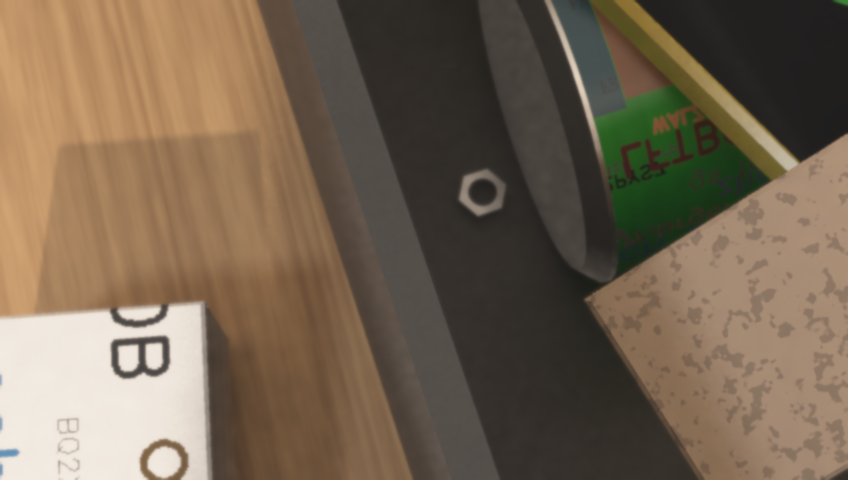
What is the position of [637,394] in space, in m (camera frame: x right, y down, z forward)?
(0.047, 0.034, 0.342)

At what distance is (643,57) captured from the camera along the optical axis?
0.930 ft

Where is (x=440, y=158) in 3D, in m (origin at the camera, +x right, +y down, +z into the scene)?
(0.004, -0.019, 0.356)

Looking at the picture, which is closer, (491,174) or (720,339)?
(720,339)

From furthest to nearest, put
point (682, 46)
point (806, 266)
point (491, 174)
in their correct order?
1. point (491, 174)
2. point (682, 46)
3. point (806, 266)

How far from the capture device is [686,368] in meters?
0.225

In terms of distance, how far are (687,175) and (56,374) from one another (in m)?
0.129

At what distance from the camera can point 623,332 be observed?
0.227 meters

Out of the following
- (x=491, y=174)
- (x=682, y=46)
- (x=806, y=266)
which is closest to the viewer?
(x=806, y=266)

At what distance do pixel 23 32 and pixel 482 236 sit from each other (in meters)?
0.120

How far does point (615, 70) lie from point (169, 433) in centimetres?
11.1

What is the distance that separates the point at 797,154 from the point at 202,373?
0.122 m

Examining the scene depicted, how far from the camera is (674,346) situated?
0.226 m

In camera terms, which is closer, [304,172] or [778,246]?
[778,246]

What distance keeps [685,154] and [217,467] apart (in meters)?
0.111

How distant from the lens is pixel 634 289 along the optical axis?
22.7 cm

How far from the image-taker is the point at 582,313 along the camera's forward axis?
346 millimetres

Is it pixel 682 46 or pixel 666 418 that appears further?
pixel 682 46

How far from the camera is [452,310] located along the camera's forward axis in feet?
1.137

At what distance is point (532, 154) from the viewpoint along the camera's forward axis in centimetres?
32.9

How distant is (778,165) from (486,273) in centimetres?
9.5

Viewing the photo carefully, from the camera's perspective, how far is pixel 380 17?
1.196 ft

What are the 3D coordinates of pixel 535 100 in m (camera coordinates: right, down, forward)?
(0.022, -0.028, 0.306)
